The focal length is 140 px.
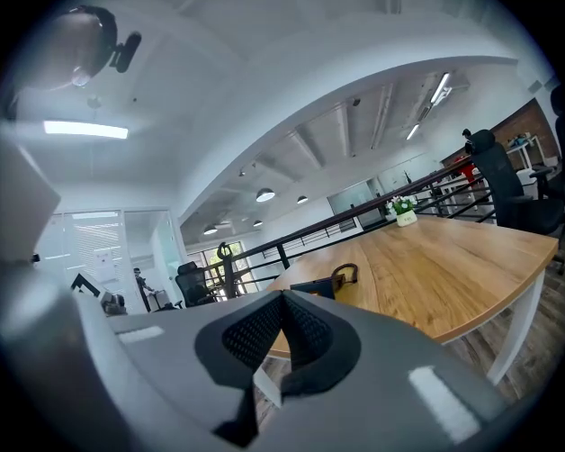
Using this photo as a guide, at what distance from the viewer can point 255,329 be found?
7.3 centimetres

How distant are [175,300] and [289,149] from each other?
184.16 inches

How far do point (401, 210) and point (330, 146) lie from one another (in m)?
3.934

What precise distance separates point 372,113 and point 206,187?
4.044 metres

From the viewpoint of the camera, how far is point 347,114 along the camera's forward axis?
245.6 centimetres

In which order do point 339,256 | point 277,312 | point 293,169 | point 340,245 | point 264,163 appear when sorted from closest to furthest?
point 277,312 → point 339,256 → point 340,245 → point 264,163 → point 293,169

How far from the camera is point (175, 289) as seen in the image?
7.406 ft

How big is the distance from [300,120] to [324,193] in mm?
3815

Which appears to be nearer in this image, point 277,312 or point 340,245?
point 277,312

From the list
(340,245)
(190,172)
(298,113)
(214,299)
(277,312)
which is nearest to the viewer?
(277,312)

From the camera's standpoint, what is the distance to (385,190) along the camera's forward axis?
3948 millimetres

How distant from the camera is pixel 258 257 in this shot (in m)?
5.738

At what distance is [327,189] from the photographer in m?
4.794

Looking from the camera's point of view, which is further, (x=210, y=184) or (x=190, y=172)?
(x=190, y=172)

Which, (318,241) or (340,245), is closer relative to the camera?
(340,245)

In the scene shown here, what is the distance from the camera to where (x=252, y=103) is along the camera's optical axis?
1411 mm

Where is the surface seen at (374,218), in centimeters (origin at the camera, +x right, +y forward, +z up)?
(314.7, 412.6, 25.5)

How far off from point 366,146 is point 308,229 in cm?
450.0

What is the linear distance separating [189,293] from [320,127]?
4.400 meters

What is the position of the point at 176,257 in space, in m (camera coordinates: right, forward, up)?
(-1.926, 2.082, -0.572)

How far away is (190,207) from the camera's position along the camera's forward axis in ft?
6.949

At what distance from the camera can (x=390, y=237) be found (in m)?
0.635

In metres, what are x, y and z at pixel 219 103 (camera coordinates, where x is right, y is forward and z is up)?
(-0.930, 1.478, 1.790)
